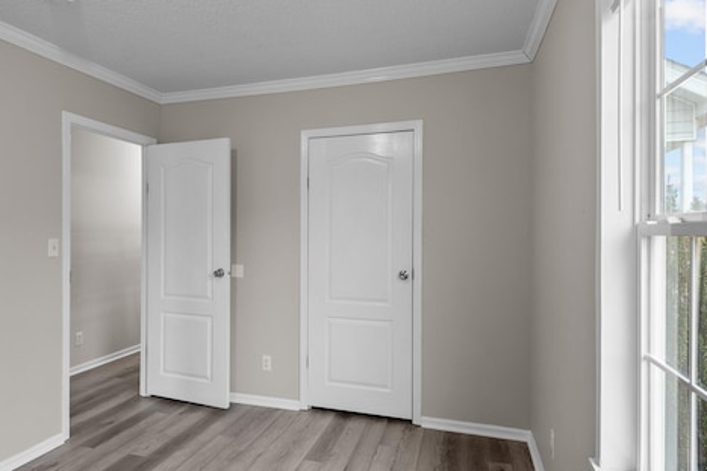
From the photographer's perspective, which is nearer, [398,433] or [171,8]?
[171,8]

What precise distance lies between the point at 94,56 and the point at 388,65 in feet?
6.50

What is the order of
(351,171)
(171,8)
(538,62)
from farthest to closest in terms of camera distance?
(351,171)
(538,62)
(171,8)

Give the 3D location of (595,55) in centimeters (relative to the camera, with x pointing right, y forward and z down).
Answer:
(76, 146, -57)

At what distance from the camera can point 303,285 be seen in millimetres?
3395

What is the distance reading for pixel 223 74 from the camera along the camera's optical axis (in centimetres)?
321

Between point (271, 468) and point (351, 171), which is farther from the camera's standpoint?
point (351, 171)

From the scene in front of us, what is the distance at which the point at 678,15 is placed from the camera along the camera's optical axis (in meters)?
1.12

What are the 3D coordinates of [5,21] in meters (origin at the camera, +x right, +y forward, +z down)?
(-1.92, 2.25, -1.18)

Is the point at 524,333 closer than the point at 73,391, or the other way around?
the point at 524,333

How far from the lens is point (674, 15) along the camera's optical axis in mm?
1142

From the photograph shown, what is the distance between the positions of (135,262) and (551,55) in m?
4.36

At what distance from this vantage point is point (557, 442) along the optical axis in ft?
6.84

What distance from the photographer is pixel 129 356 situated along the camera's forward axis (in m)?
4.57

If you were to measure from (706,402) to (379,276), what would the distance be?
2.29 m

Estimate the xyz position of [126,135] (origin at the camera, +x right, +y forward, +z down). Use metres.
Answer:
(-1.77, 3.29, -0.78)

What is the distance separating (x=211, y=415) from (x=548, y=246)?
2.57 metres

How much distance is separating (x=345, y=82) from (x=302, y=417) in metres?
2.48

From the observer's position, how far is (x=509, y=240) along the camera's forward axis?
303 centimetres

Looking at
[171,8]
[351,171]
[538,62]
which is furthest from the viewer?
[351,171]

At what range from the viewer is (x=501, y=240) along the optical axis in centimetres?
305

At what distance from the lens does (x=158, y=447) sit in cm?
275

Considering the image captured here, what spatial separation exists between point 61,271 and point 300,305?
1637 mm
